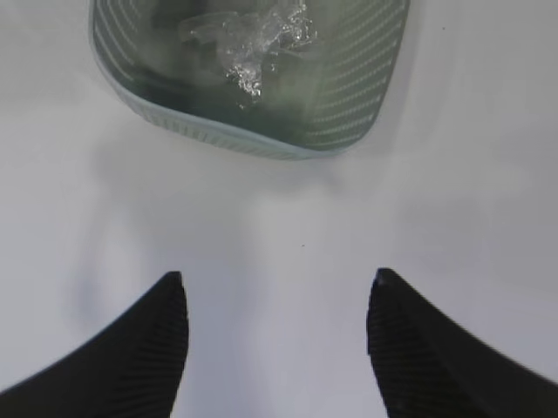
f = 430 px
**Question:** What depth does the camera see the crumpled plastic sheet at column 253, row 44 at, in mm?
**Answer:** around 265mm

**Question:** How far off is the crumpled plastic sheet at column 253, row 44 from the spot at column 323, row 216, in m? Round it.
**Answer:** around 0.13m

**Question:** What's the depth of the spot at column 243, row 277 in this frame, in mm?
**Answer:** around 292mm

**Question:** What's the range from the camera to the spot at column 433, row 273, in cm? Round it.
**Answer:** around 33cm

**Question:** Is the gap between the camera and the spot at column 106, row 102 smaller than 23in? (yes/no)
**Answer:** yes

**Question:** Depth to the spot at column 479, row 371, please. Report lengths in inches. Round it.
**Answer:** around 3in

